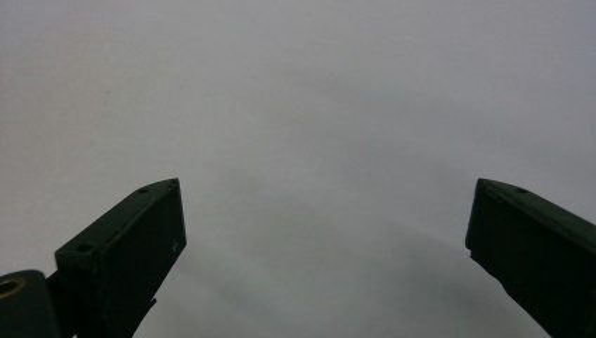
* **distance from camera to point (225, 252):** 12.0 cm
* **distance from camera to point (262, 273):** 11.6 cm
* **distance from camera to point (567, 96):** 15.1 cm
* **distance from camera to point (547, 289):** 6.6 cm
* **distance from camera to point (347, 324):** 10.7 cm
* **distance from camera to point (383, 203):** 12.8 cm
